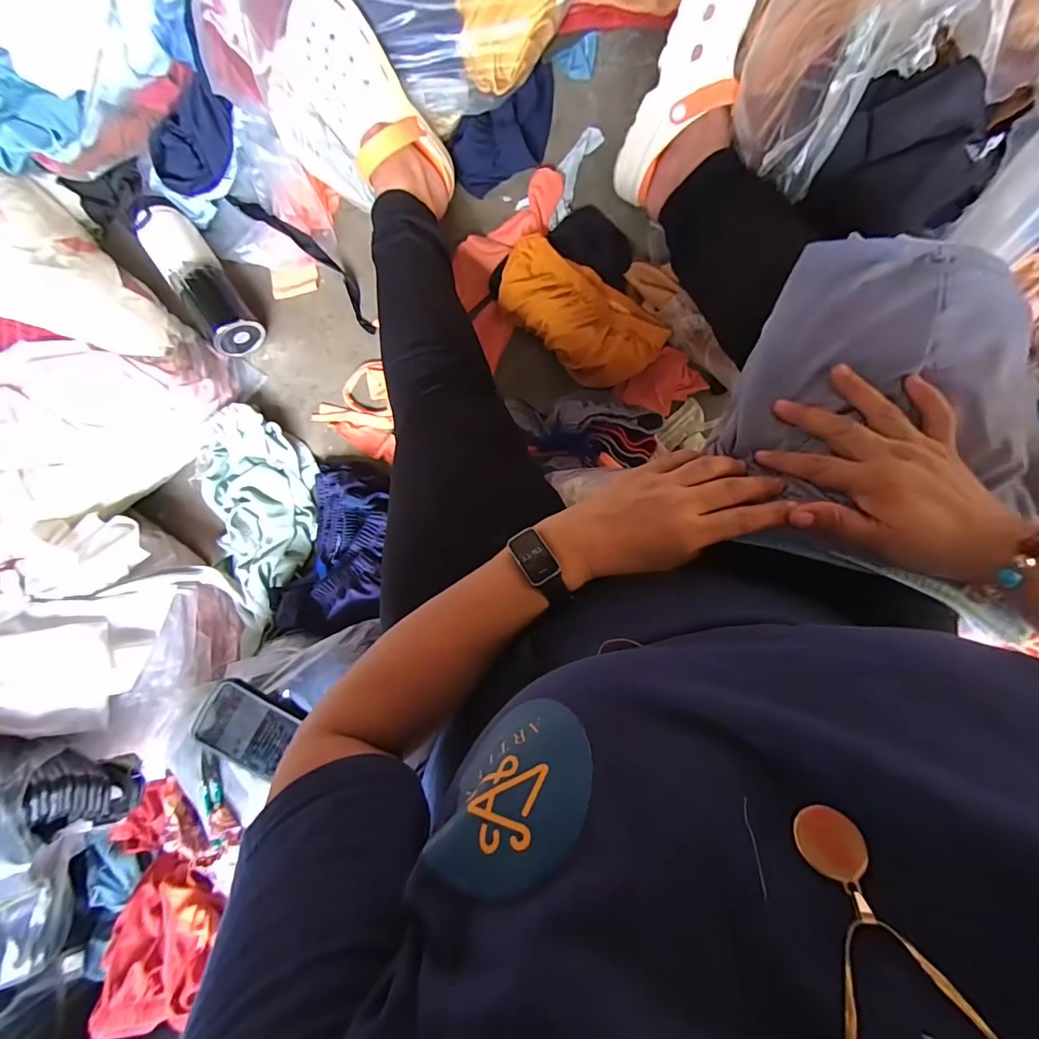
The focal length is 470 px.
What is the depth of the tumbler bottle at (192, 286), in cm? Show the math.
Endpoints: (143, 200), (251, 355)
Actual size ≈ 28.9 cm
Size in the image = √((251 - 143)² + (355 - 200)²) = 189 px
Depth = focal length × actual size / size in the image = 470 × 28.9 / 189 = 71.9 cm
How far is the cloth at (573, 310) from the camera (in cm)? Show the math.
Endpoints: (508, 254), (648, 366)
Actual size ≈ 25.2 cm
Size in the image = √((648 - 508)² + (366 - 254)²) = 179 px
Depth = focal length × actual size / size in the image = 470 × 25.2 / 179 = 66.2 cm
